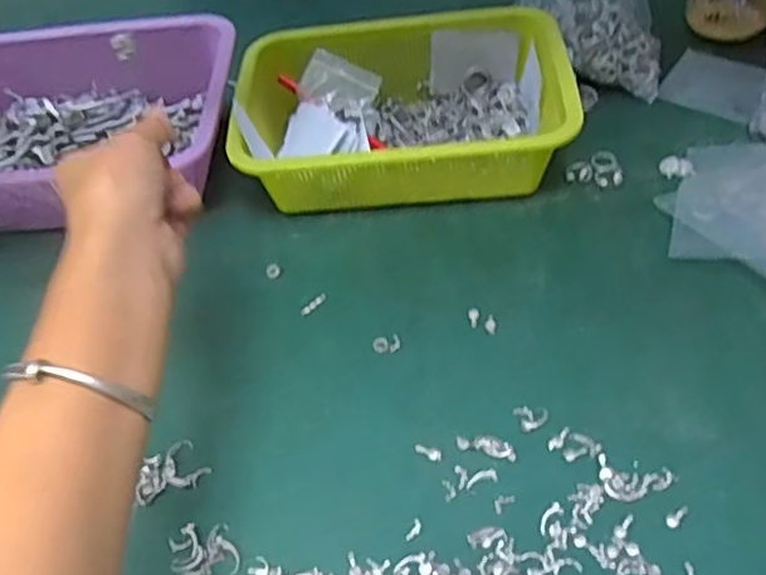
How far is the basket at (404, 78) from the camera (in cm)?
61.7
